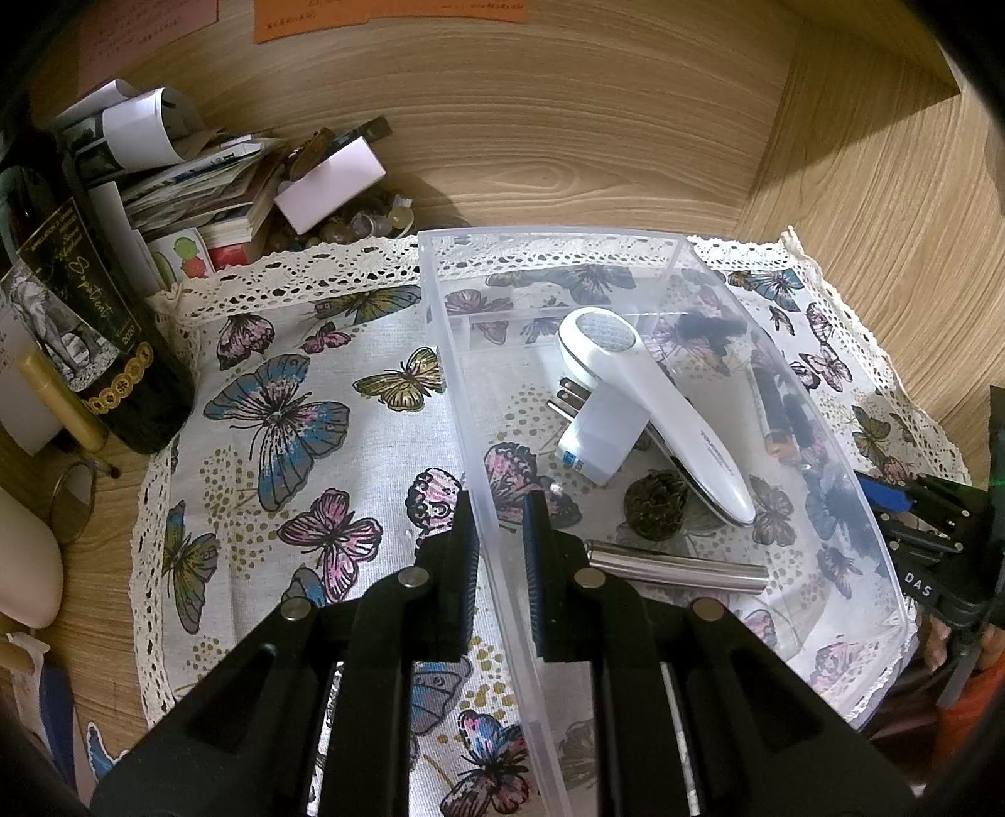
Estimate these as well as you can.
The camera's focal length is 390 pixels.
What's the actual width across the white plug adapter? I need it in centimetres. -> 2.9
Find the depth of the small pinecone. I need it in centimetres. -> 16.8
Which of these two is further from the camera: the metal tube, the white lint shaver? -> white lint shaver
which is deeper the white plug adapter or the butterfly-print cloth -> butterfly-print cloth
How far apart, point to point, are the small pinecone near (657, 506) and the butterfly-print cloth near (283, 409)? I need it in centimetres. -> 19.9
